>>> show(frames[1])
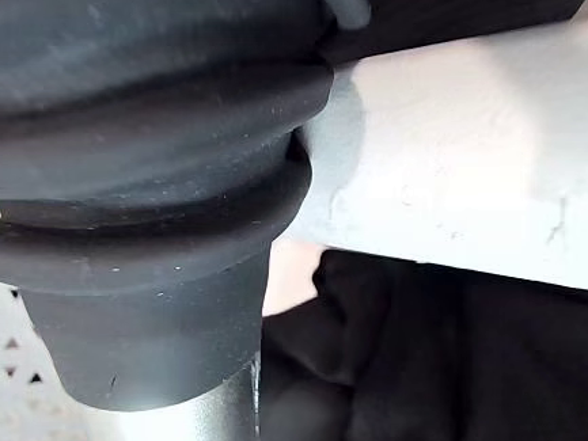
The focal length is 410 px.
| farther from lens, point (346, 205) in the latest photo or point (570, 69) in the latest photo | Point (346, 205) in the latest photo |
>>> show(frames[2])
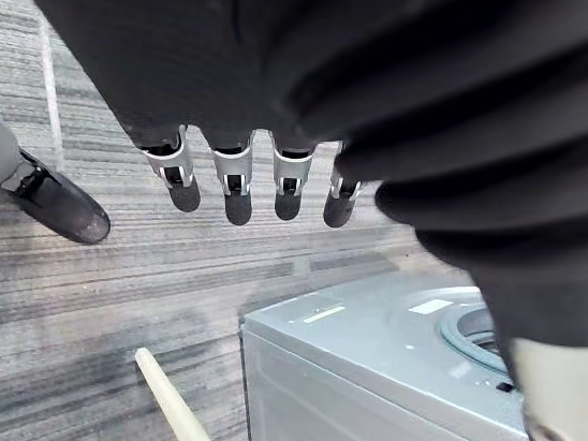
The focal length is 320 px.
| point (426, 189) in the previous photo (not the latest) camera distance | 0.062 m |
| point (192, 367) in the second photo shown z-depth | 0.573 m |
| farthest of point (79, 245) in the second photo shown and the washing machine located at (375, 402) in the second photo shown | Point (79, 245) in the second photo shown |
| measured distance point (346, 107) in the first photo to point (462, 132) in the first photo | 0.020 m |
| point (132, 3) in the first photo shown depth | 0.042 m |
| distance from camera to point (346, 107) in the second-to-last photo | 0.067 m |
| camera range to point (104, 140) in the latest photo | 0.513 m |
